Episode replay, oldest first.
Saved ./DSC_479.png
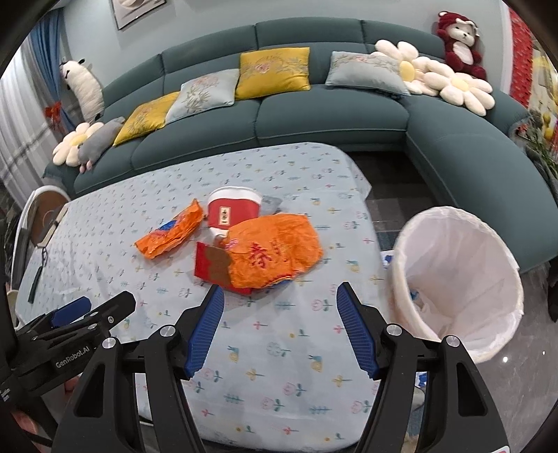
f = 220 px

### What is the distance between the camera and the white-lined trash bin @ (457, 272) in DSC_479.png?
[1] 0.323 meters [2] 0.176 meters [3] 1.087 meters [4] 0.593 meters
1

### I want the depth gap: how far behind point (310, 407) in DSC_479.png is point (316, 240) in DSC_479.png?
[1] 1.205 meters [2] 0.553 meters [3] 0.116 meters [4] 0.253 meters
3

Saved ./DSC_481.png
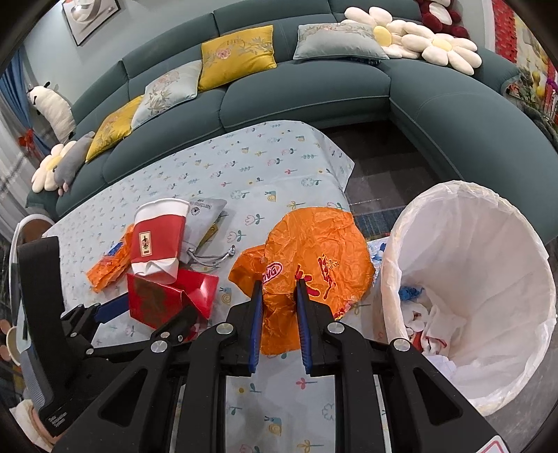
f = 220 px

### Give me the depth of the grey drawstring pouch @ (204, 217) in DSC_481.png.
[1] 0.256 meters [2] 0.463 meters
1

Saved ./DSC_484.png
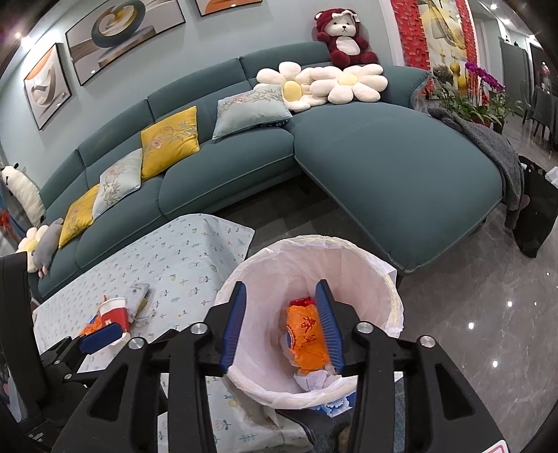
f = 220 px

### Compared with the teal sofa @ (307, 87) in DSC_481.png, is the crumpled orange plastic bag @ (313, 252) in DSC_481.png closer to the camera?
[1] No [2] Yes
2

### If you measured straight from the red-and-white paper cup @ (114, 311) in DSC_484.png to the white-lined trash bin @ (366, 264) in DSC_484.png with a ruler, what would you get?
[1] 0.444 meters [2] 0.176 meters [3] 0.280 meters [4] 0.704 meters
1

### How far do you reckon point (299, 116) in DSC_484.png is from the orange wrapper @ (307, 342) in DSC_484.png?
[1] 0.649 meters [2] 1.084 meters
2

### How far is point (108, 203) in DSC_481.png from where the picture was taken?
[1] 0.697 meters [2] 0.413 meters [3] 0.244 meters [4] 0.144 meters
2

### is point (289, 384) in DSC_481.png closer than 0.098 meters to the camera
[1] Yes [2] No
2

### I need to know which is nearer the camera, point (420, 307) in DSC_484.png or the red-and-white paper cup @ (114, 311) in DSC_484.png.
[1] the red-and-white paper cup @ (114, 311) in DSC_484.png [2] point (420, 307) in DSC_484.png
1

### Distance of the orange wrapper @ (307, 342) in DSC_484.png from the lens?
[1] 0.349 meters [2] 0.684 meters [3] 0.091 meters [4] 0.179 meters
1

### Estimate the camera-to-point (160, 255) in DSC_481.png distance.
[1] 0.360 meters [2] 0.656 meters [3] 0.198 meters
3

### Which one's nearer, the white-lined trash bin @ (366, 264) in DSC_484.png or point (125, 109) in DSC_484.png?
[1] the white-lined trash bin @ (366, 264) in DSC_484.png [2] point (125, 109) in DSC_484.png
1

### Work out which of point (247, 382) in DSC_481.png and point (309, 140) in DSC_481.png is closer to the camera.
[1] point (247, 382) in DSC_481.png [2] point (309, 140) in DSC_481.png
1

